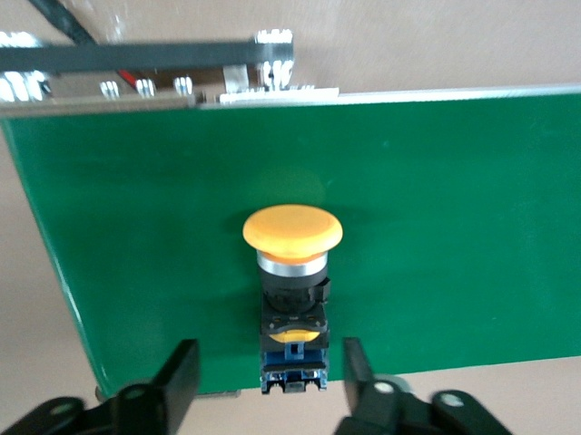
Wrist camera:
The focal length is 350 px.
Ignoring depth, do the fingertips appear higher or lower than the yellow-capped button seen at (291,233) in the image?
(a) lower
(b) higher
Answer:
a
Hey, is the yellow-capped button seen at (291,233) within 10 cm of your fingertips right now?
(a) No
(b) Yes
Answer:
b
